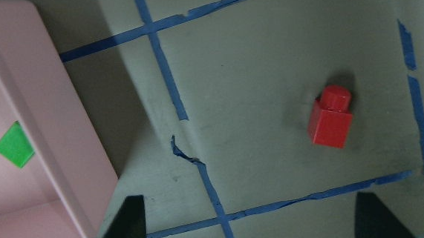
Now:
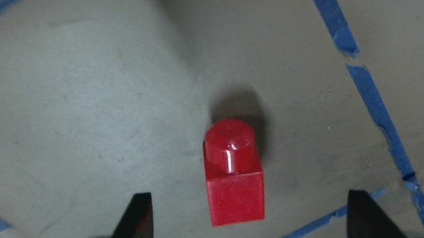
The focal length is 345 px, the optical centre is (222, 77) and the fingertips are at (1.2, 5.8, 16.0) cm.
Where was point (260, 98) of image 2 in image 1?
[355, 81]
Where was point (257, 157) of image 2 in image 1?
[348, 108]
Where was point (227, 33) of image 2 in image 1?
[350, 38]
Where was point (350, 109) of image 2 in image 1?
[403, 104]
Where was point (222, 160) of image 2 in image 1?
[331, 100]
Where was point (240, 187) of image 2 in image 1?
[337, 119]
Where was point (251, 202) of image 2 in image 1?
[340, 131]
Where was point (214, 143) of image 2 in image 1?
[328, 91]
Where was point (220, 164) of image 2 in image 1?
[328, 102]
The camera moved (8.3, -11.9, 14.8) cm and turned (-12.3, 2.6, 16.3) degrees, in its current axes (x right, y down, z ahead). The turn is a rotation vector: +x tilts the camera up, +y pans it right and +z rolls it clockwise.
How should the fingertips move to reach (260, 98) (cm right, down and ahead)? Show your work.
In image 1: (355, 81)
Lens distortion: small
Without the rotation = (355, 81) rotated by (12.3, -2.6, -16.3) degrees = (327, -29)
Disparity in y = -29 - 98 = -127 px
Pixels from centre = -29 - 77 = -106 px
Depth = (focal length × move down - pixels from centre × move ahead) / disparity = (345 × (-11.9) - (-106) × 14.8) / (-127) = (-4105.5 - (-1568.8)) / (-127) = -2536.7 / (-127) = 20.0 cm
Right of the camera = (x - centre x) × depth / focal length = (260 - 222) × 20.0 / 345 = 2.2 cm
Down from the camera = (y - centre y) × depth / focal length = (98 - 77) × 20.0 / 345 = 1.2 cm
From the fingertips = (right, down, depth) - fingertips = (2.2, 1.2, 20.0) - (1.2, 5.8, 16.0) = (1.0, -4.6, 4.0) cm
Would the fingertips close on that exact spot? no
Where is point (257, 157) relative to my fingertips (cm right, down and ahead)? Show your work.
In image 1: (348, 108)
Lens distortion: small
Without the rotation = (348, 108) rotated by (12.3, -2.6, -16.3) degrees = (325, 0)
Disparity in y = 0 - 157 = -157 px
Pixels from centre = 0 - 77 = -77 px
Depth = (focal length × move down - pixels from centre × move ahead) / disparity = (345 × (-11.9) - (-77) × 14.8) / (-157) = (-4105.5 - (-1139.6)) / (-157) = -2965.9 / (-157) = 18.9 cm
Right of the camera = (x - centre x) × depth / focal length = (257 - 222) × 18.9 / 345 = 1.9 cm
Down from the camera = (y - centre y) × depth / focal length = (157 - 77) × 18.9 / 345 = 4.4 cm
From the fingertips = (right, down, depth) - fingertips = (1.9, 4.4, 18.9) - (1.2, 5.8, 16.0) = (0.7, -1.4, 2.9) cm
Would the fingertips close on that exact spot? no
